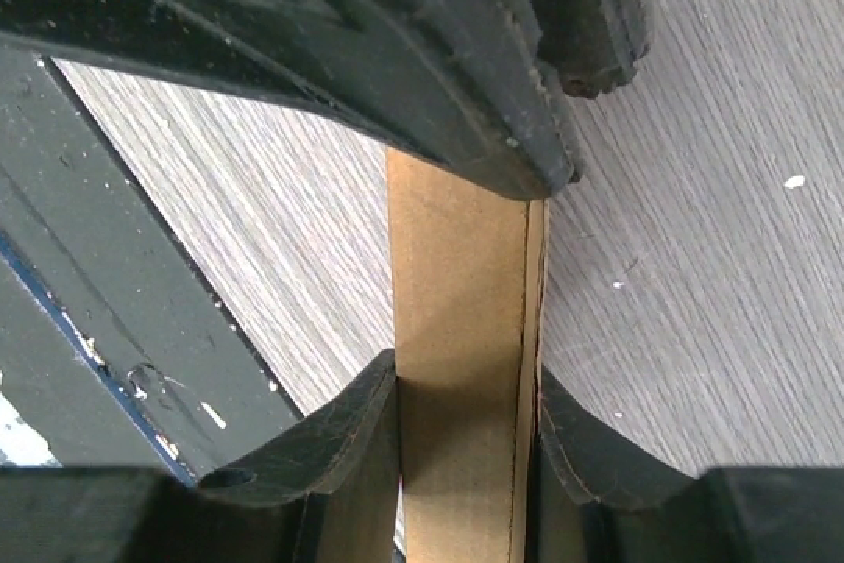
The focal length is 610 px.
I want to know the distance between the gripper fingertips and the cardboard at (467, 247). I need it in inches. about 1.9 inches
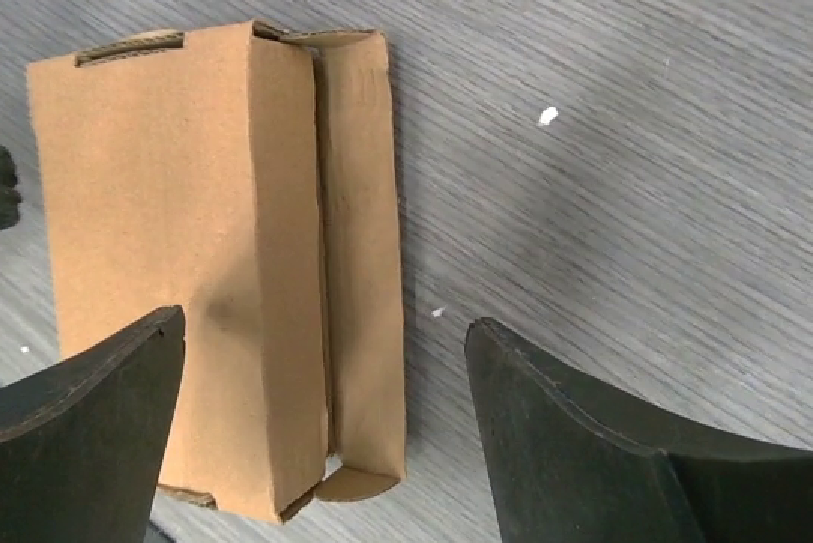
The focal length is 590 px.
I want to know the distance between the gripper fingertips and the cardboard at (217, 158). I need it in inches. about 2.0 inches
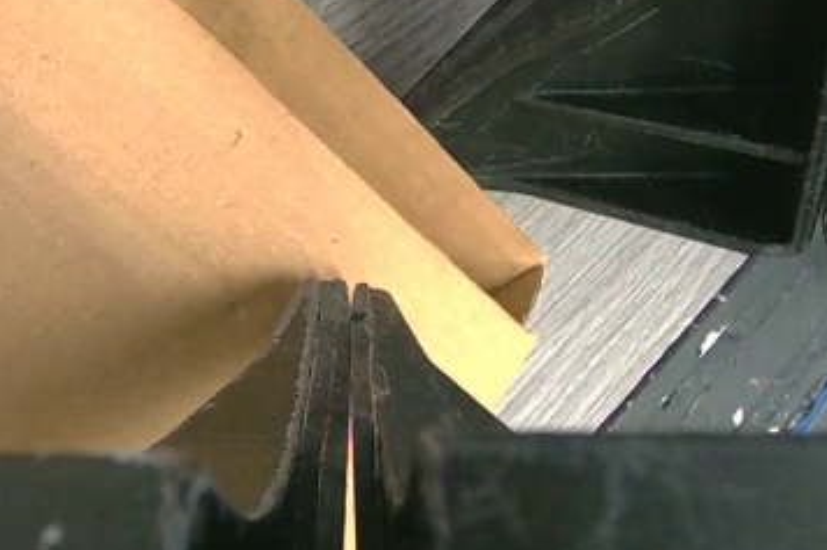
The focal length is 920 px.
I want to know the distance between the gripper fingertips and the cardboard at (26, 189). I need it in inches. about 2.1 inches
